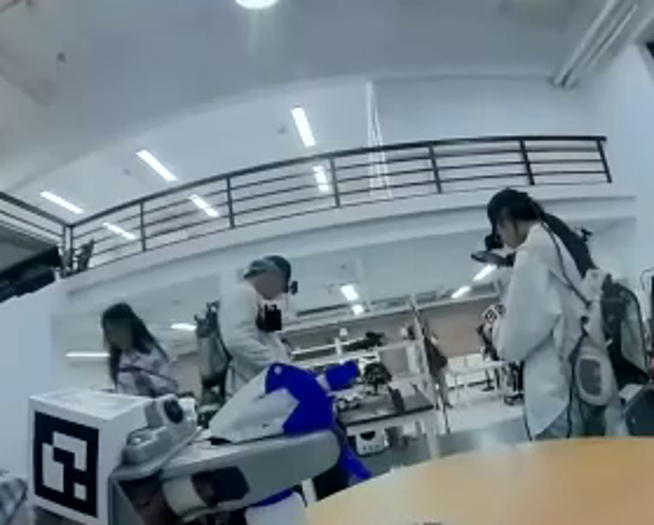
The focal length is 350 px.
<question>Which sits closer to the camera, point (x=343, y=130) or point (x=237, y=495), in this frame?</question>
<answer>point (x=237, y=495)</answer>
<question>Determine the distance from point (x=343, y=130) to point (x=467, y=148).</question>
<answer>roughly 1.38 m</answer>
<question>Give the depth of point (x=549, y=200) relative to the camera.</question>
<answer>roughly 3.00 m</answer>
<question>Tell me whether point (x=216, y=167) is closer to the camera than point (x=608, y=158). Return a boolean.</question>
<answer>false</answer>
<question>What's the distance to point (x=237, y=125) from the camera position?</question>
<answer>roughly 4.04 m</answer>
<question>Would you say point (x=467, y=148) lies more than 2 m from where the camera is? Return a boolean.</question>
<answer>true</answer>
